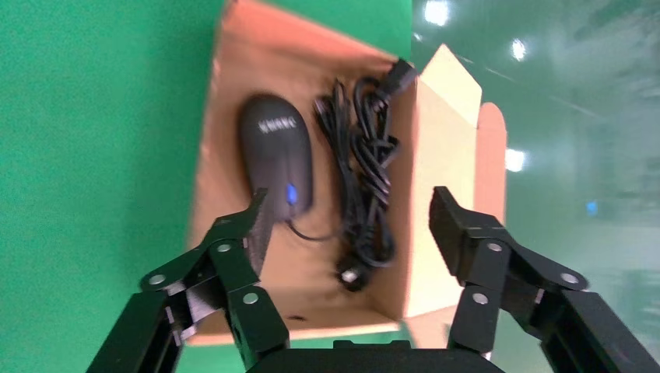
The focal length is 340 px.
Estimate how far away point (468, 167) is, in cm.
42.3
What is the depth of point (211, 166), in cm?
26.6
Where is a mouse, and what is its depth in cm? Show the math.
Position in the image: (275, 147)
Opposite edges: (266, 93), (289, 221)
Size in pixels = sqrt((289 - 266)^2 + (221 - 93)^2) = 130 px
Physical size: about 10.7 cm
Depth = focal length * physical size / size in pixels = 340 * 10.7 / 130 = 28.0 cm
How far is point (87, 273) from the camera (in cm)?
22.0
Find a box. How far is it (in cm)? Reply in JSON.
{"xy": [280, 56], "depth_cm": 30.5}
